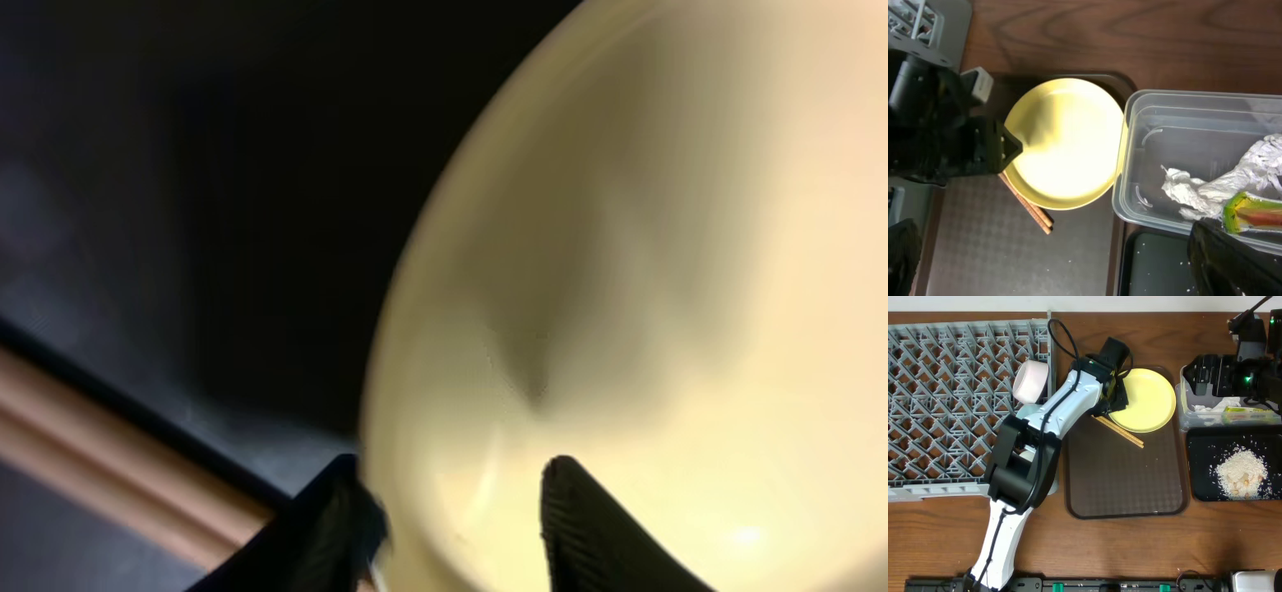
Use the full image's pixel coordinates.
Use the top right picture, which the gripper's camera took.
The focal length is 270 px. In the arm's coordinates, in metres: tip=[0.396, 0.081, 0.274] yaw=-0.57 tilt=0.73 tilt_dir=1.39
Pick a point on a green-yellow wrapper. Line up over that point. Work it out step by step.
Green-yellow wrapper: at (1275, 214)
Spot straight below the gripper: (1120, 218)
Error right in the picture: about 0.157 m
Error up in the picture: about 0.007 m
Picture right, in the arm's axes = (cos(yaw), sin(yaw)) = (cos(-0.57), sin(-0.57)) = (0.842, -0.540)
Picture up, in the arm's axes = (-sin(yaw), cos(yaw)) = (0.540, 0.842)
Move = error right * picture right + error up * picture up = 0.157 * (0.842, -0.540) + 0.007 * (0.540, 0.842) = (0.136, -0.079) m
New position = tip + move = (0.396, 0.081) + (0.136, -0.079) = (0.532, 0.002) m
Length of the move = sqrt(0.136^2 + (-0.079)^2) = 0.157 m
Lined up before moving (within 0.02 m)? 0.157 >= 0.02, so no
